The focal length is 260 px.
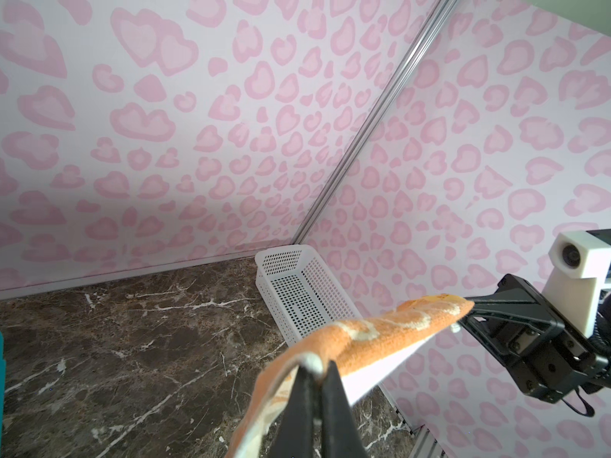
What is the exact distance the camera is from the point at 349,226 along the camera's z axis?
93.1cm

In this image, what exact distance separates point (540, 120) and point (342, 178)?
1.791 ft

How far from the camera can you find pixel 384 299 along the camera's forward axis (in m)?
0.859

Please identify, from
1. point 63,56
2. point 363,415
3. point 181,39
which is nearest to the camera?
point 63,56

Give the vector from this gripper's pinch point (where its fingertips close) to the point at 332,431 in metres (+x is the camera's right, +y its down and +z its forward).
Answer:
(0.004, -0.004, -0.031)

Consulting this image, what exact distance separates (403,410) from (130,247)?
3.039 ft

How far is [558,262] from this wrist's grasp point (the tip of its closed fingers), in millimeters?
268

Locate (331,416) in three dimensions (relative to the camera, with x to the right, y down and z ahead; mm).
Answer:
(7, 46, 67)

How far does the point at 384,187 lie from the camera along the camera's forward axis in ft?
2.706

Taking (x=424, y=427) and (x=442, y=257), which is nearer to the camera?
(x=442, y=257)

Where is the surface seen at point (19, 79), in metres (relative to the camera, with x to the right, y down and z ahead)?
(-0.385, -0.189, 0.362)

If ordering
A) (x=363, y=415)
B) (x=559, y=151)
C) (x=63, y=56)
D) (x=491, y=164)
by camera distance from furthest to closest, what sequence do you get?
1. (x=363, y=415)
2. (x=491, y=164)
3. (x=559, y=151)
4. (x=63, y=56)

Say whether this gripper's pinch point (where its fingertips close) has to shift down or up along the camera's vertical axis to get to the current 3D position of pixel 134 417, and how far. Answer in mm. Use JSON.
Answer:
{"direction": "down", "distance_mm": 272}

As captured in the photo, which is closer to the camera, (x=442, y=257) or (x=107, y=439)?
(x=107, y=439)

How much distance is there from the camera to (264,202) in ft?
2.697

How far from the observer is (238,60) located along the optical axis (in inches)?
19.72

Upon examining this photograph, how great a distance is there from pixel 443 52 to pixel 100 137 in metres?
0.819

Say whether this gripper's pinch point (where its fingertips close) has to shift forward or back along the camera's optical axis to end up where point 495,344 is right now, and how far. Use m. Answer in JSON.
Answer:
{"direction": "forward", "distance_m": 0.158}

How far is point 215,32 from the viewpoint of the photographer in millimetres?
452

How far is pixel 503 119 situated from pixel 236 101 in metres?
0.632

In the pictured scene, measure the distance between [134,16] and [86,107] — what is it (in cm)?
15.2

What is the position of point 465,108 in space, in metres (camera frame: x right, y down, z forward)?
(0.421, -0.296, 0.658)

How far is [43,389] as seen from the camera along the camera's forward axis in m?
0.453

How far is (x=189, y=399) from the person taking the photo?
0.543m

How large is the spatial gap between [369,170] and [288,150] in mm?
295

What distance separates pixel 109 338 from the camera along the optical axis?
0.549 meters
